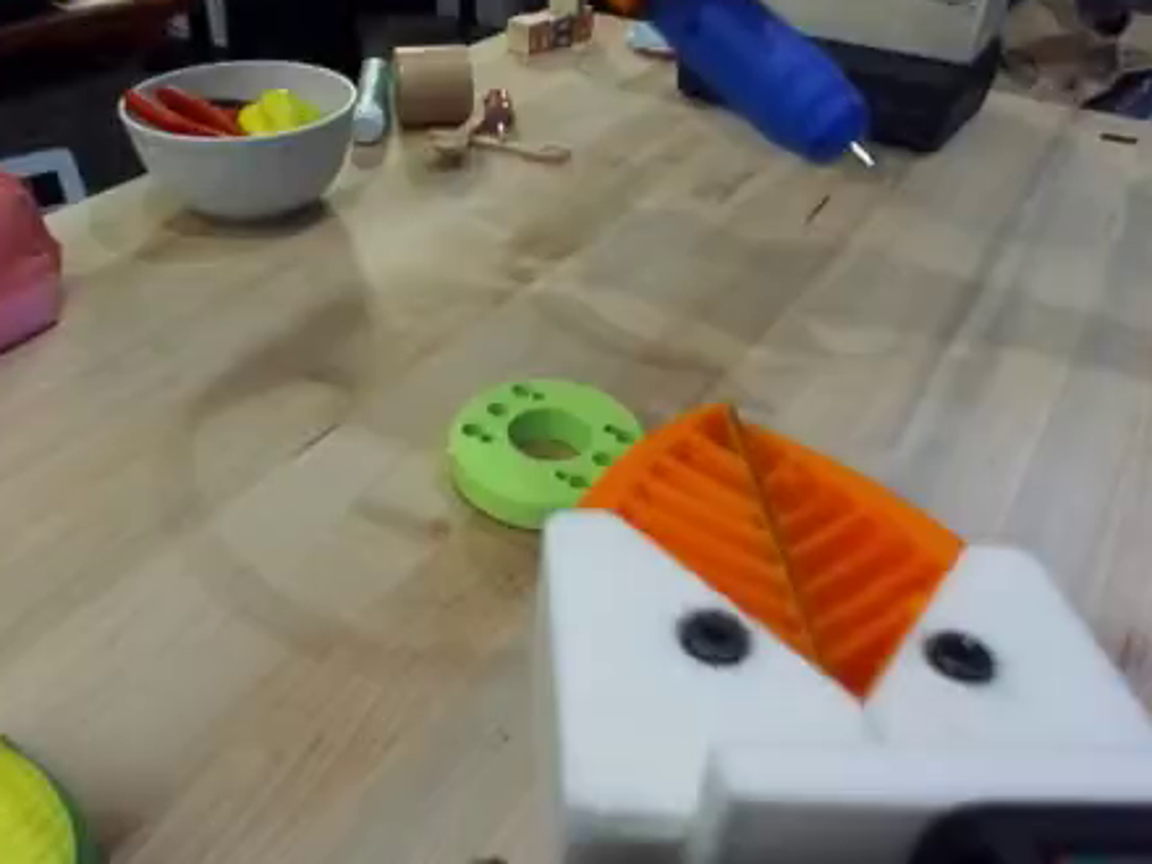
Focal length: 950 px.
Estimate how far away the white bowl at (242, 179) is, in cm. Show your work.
Real size ≈ 13.6 cm
Edges: (132, 140), (349, 140)
Size in pixels = 349 - 132 = 217 px
Depth = focal length * real size / size in pixels = 950 * 13.6 / 217 = 59.5 cm
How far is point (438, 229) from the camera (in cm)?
63.8
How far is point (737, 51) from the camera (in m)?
0.45
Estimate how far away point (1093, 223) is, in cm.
65.2
